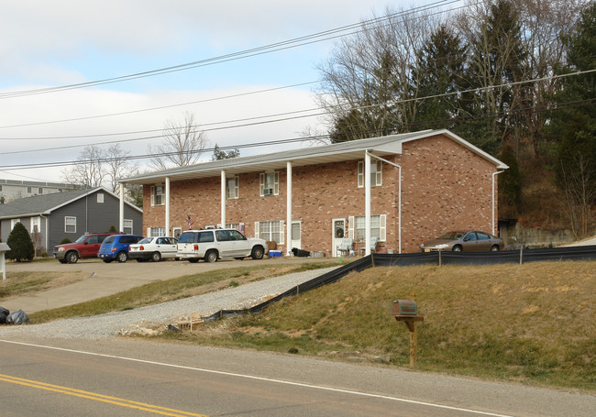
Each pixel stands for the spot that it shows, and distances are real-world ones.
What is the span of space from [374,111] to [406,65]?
5.13 m

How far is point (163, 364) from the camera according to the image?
12.4 metres

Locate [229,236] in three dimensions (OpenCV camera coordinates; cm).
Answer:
(-347, 144, 3481)

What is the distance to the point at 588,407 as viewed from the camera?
9.18 metres

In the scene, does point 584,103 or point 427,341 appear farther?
point 584,103

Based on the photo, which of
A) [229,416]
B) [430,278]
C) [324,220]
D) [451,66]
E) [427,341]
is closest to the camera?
[229,416]

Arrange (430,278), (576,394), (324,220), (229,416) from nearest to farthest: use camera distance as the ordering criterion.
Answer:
(229,416)
(576,394)
(430,278)
(324,220)

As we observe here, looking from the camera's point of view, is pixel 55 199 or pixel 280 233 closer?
pixel 280 233

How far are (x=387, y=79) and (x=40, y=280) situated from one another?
3628cm

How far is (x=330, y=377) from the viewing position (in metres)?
11.4

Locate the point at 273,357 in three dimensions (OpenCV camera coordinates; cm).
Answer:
(-49, 300, 1374)

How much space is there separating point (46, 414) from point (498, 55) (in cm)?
5545

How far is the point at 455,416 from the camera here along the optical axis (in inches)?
324

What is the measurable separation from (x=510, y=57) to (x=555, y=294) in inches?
1805

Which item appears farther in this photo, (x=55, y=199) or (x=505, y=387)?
(x=55, y=199)

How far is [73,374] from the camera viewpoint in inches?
433

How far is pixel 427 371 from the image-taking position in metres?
12.4

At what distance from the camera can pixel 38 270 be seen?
36.9 meters

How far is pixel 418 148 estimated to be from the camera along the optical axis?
36.3 meters

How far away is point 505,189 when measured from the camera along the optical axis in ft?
156

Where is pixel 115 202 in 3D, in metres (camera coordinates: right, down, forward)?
(-16.86, -0.59, 63.16)

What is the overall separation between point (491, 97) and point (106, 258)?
110ft

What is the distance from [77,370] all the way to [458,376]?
6.48 m
